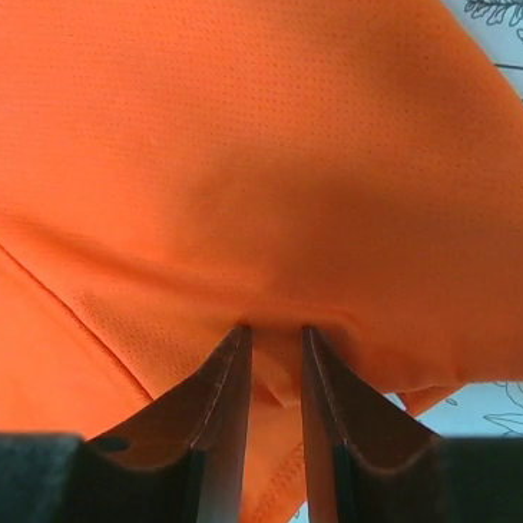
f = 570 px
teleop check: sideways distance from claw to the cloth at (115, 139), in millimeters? left by 39 mm
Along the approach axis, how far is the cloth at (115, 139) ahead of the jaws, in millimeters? 31 mm
